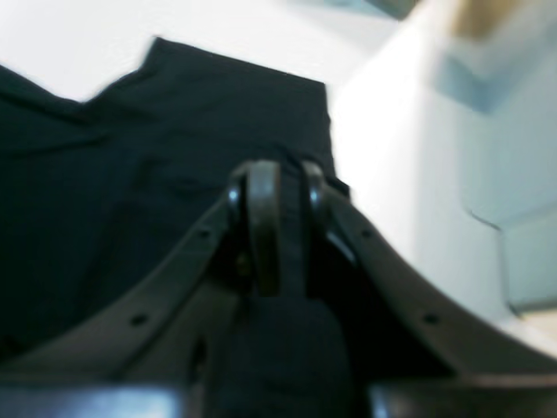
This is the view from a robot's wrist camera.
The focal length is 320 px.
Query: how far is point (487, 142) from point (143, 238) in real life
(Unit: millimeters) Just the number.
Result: 438
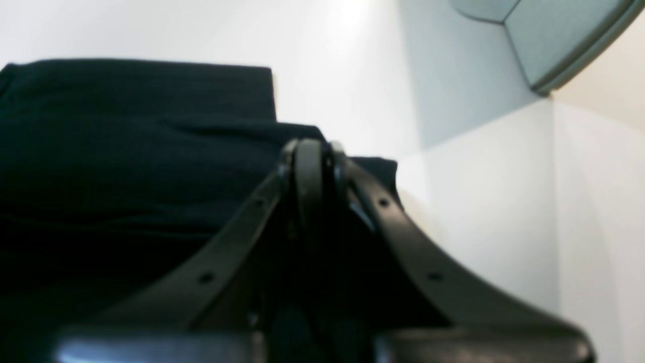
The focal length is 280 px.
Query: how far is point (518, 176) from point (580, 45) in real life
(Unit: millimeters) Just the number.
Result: 125
